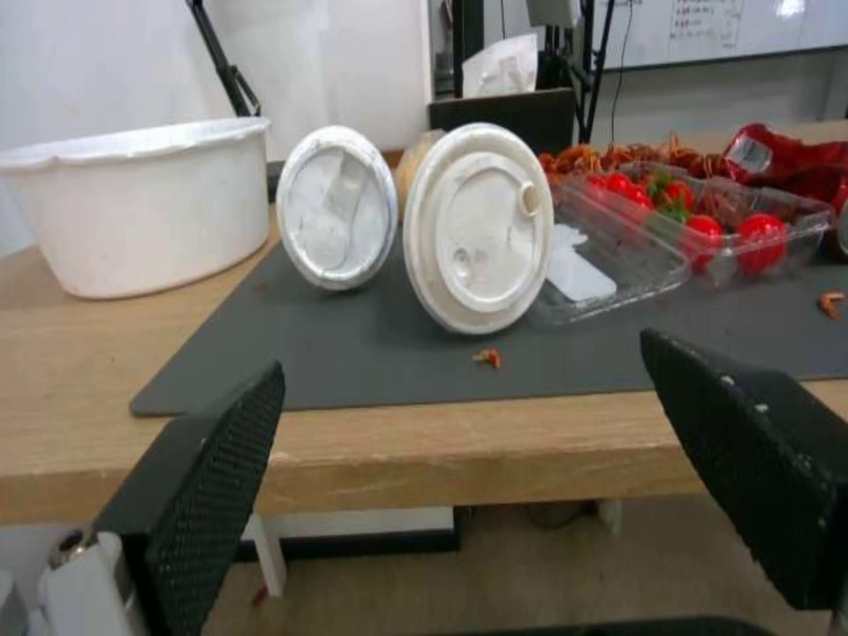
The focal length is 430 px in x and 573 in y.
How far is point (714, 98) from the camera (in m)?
2.55
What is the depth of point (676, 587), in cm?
97.0
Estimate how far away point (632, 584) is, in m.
0.98
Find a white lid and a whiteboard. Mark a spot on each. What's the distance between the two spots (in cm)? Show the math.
White lid: pixel (336, 197), depth ≈ 29.8 cm
Whiteboard: pixel (672, 32), depth ≈ 226.8 cm
Offset in the image plane ≈ 177.7 cm
Depth offset = 226.8 - 29.8 = 197.0 cm
Distance = √(offset in the image plane² + depth offset²) = √(177.7² + 197.0²) = 265.3 cm
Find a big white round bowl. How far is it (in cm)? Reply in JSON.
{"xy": [146, 210], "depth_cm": 33.6}
